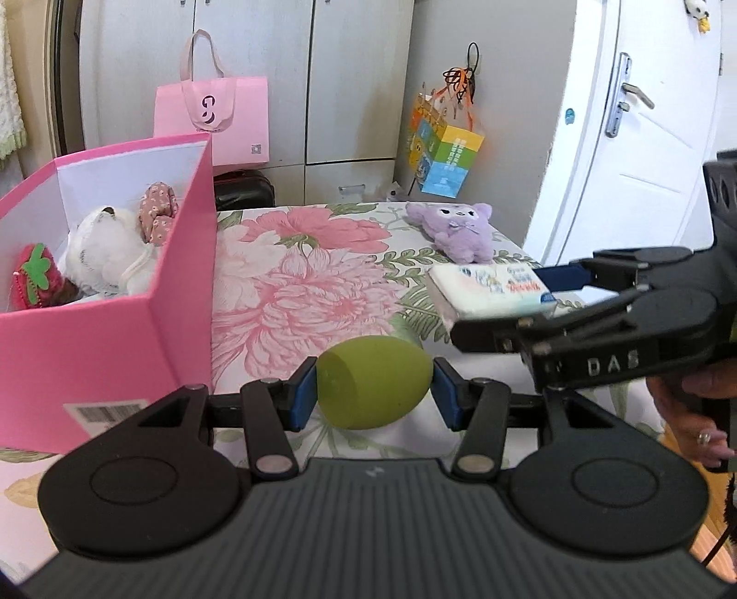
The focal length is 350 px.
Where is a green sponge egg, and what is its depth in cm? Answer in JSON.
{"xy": [372, 379], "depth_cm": 12.4}
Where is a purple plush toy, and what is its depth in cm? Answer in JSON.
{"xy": [459, 229], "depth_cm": 35.2}
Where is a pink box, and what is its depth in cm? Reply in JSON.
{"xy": [116, 350], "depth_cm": 10.1}
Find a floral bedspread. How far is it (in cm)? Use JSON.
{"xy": [305, 279], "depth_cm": 30.2}
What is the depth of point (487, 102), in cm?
74.6
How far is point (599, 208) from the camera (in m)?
0.743
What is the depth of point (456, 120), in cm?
78.8
